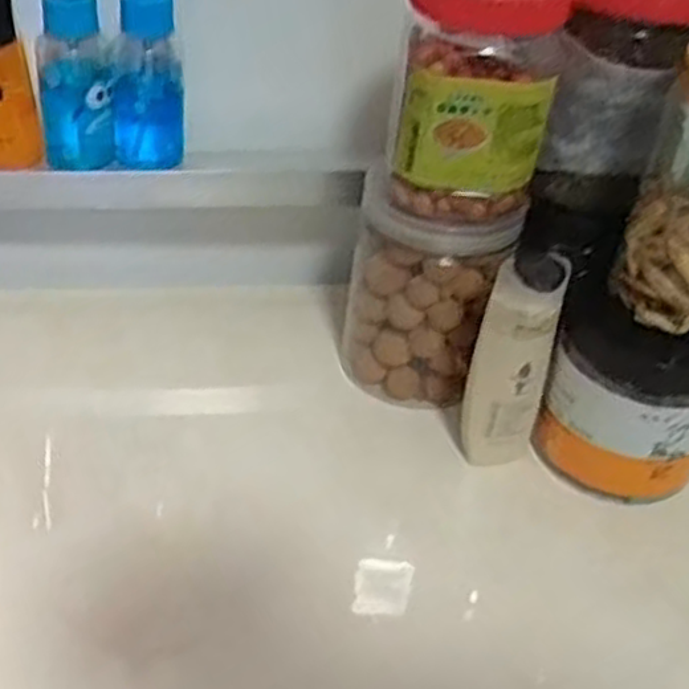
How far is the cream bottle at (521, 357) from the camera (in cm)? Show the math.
Opposite edges: (537, 251), (486, 466)
Physical size ≈ 10.8 cm
Size in the image = √((537 − 486)² + (466 − 251)²) = 221 px
Focal length ≈ 950 px
Distance from the camera = focal length × physical size ÷ size in the image = 950 × 10.8 ÷ 221 = 46.4 cm
